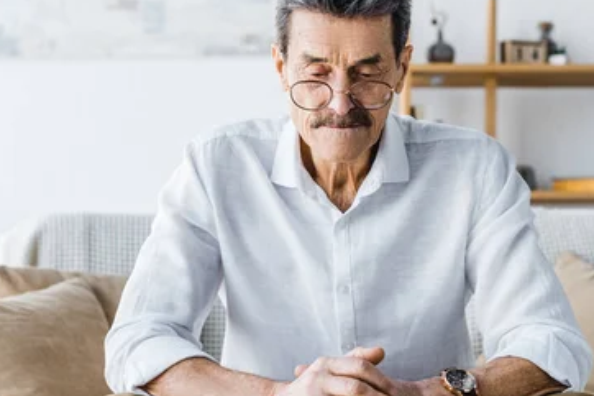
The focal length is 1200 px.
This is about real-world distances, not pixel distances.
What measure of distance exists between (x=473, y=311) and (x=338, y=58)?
1.02 metres

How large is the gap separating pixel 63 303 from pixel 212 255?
2.35 feet

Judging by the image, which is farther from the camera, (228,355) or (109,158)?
(109,158)

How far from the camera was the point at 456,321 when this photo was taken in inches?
78.8

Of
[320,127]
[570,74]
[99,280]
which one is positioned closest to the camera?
[320,127]

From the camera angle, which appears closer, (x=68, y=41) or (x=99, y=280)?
(x=99, y=280)

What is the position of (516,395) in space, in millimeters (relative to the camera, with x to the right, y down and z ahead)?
(316, 284, 1711)

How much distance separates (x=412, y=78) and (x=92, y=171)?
107 centimetres

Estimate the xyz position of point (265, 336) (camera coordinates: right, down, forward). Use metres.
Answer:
(-0.05, 0.23, 1.97)

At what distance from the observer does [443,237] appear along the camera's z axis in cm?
200

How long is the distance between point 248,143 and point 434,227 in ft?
1.15

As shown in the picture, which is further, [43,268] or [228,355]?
[43,268]

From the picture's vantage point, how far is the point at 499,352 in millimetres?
1845

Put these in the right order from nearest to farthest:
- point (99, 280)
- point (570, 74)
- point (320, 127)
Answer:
1. point (320, 127)
2. point (99, 280)
3. point (570, 74)

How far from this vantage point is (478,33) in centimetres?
392

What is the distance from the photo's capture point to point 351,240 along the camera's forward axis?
1984 mm

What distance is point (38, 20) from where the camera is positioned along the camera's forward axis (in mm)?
3899

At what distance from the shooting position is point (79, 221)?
285 centimetres

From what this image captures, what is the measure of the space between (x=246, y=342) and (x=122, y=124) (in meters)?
2.04

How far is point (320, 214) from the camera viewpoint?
78.7 inches

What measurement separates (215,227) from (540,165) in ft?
7.12

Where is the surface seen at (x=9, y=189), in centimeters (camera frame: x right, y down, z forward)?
(-93, -3, 391)

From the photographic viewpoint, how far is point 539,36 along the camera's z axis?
389cm
